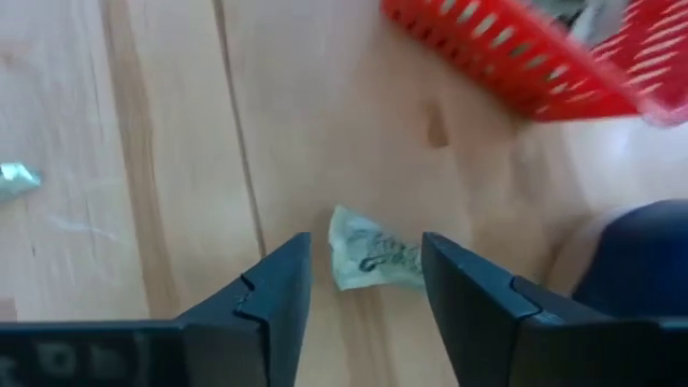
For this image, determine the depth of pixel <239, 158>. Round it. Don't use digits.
fourteen centimetres
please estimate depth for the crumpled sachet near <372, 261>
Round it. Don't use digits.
thirteen centimetres
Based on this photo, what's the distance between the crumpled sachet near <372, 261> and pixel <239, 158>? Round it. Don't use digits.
seven centimetres
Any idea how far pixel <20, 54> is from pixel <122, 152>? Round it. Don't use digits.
five centimetres
